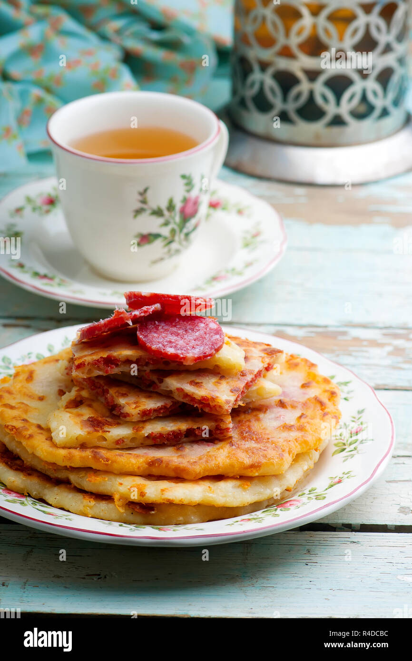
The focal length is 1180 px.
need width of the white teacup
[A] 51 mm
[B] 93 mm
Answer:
B
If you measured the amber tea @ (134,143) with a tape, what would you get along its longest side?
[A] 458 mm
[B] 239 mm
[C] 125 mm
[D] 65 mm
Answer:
D
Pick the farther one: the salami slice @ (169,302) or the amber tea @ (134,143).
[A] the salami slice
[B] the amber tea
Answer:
B
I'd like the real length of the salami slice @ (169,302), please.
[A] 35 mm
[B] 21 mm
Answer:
A
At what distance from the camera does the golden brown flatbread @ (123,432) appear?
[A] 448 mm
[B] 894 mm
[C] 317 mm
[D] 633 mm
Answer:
A
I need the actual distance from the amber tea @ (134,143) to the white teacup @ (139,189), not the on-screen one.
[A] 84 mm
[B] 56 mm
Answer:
B
